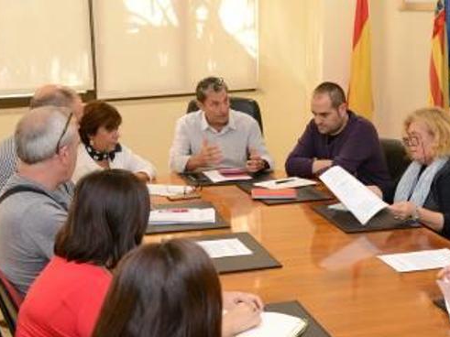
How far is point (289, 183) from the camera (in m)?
3.846
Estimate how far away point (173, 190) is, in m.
3.719
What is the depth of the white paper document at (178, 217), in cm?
315.4
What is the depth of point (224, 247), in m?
2.740
